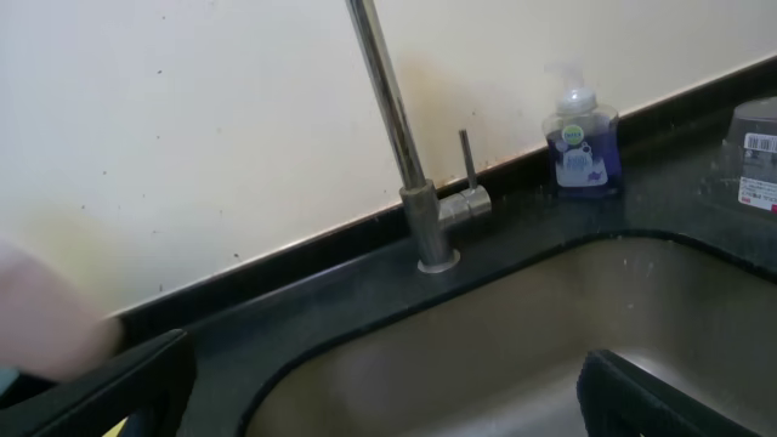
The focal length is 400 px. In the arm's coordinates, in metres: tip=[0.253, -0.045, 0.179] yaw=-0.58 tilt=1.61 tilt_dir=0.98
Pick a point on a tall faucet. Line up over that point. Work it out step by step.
Tall faucet: pixel (407, 158)
Spot straight below the gripper: below the picture
Offset right in the picture: about -0.002 m
Offset up in the picture: about 0.318 m
Picture right, in the arm's axes = (cos(yaw), sin(yaw)) = (cos(-0.58), sin(-0.58)) = (0.836, -0.548)
Picture up, in the arm's axes = (-sin(yaw), cos(yaw)) = (0.548, 0.836)
Move = offset right * picture right + offset up * picture up = -0.002 * (0.836, -0.548) + 0.318 * (0.548, 0.836) = (0.173, 0.267) m
Target = tip + move = (0.253, -0.045) + (0.173, 0.267) = (0.426, 0.222) m
Distance to move = sqrt(0.173^2 + 0.267^2) = 0.318 m
Already lined up (within 0.02 m)? 0.318 >= 0.02, so no
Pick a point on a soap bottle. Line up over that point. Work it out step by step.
Soap bottle: pixel (579, 140)
Spot straight below the gripper: below the picture
Offset right in the picture: about 0.187 m
Offset up in the picture: about 0.388 m
Picture right, in the arm's axes = (cos(yaw), sin(yaw)) = (cos(-0.58), sin(-0.58)) = (0.836, -0.548)
Picture up, in the arm's axes = (-sin(yaw), cos(yaw)) = (0.548, 0.836)
Move = offset right * picture right + offset up * picture up = 0.187 * (0.836, -0.548) + 0.388 * (0.548, 0.836) = (0.369, 0.222) m
Target = tip + move = (0.253, -0.045) + (0.369, 0.222) = (0.622, 0.177) m
Distance to move = sqrt(0.369^2 + 0.222^2) = 0.431 m
Already lined up (within 0.02 m)? 0.431 >= 0.02, so no
